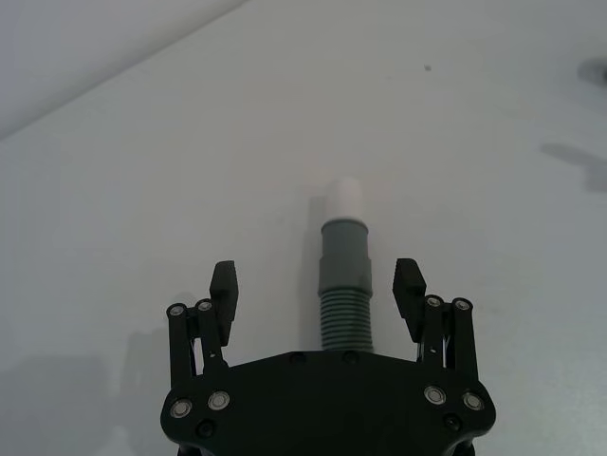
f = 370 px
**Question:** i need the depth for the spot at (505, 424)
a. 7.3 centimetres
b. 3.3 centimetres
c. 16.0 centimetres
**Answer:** c.

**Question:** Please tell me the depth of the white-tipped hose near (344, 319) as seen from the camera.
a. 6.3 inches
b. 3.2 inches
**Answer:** a.

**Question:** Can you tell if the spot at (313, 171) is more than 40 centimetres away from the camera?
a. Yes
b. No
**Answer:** b.

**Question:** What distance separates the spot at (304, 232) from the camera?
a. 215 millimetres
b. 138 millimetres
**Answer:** a.

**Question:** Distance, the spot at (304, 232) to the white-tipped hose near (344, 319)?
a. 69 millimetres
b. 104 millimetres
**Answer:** a.

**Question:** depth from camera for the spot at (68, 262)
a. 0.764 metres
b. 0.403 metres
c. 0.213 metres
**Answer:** c.

